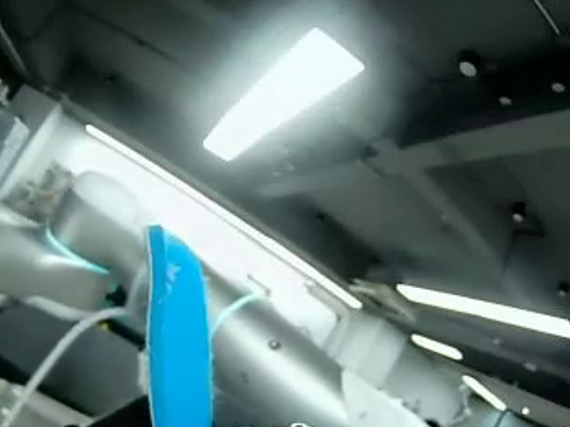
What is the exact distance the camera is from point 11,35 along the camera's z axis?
12.085 ft

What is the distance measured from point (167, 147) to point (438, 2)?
3971mm

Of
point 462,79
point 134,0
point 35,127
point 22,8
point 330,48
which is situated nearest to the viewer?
point 330,48

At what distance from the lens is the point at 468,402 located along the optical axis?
230.38 inches

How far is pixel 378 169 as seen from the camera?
10.704 feet

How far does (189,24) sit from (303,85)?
4.553ft

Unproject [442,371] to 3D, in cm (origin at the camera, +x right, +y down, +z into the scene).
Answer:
(290.6, 258.0, 602.0)

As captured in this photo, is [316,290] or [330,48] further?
[316,290]

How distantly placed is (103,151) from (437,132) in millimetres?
4239

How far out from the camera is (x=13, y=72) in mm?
4429

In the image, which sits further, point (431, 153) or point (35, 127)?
point (35, 127)

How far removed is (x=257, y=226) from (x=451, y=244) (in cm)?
255.6

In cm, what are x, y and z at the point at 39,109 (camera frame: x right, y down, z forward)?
(-339.7, -162.1, 461.7)

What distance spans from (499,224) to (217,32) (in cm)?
317.4

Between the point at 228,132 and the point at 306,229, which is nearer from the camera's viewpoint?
the point at 228,132

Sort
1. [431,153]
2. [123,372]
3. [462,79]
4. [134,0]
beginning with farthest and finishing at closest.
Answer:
[134,0], [431,153], [462,79], [123,372]

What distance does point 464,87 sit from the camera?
230.4cm

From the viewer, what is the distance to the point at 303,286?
209.52 inches

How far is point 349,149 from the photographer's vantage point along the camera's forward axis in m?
3.563

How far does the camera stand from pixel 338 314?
5488 mm

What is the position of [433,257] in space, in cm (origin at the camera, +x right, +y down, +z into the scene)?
(184.3, 48.0, 450.0)

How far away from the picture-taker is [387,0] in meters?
2.060

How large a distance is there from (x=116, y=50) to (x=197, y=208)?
7.673 feet
